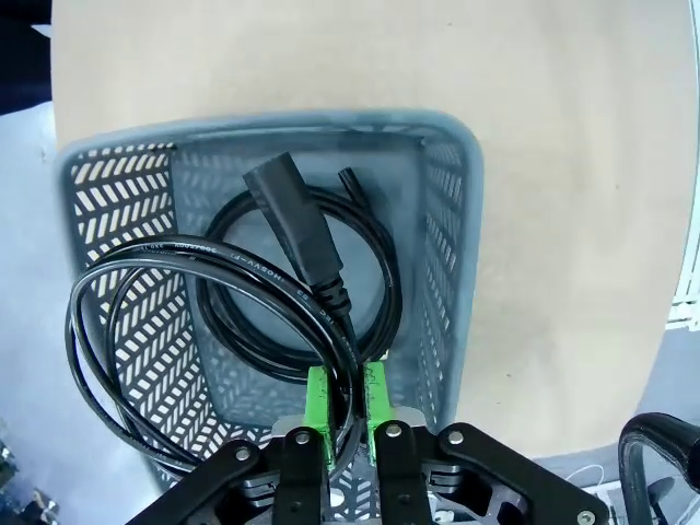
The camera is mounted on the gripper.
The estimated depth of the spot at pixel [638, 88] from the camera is 23.4 cm.
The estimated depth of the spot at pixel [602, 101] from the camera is 24.3 cm.
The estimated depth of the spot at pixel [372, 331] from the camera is 32.4 cm.
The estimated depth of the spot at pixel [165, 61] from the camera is 25.2 cm.
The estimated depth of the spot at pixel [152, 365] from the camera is 27.2 cm.
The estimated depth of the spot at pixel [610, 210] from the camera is 27.7 cm.
